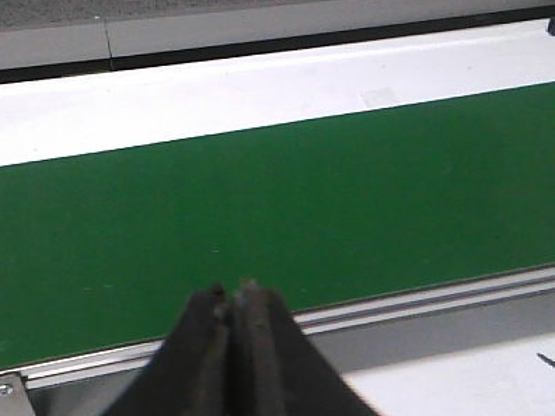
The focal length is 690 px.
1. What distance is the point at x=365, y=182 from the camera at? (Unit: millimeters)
About 426 millimeters
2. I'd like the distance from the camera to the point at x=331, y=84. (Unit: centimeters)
About 60.5 centimeters
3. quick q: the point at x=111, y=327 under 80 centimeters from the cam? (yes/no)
Yes
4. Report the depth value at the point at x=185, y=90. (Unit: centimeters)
About 59.4 centimeters
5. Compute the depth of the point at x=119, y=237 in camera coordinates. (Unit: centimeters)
About 39.0 centimeters
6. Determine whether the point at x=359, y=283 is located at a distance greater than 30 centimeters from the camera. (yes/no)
Yes
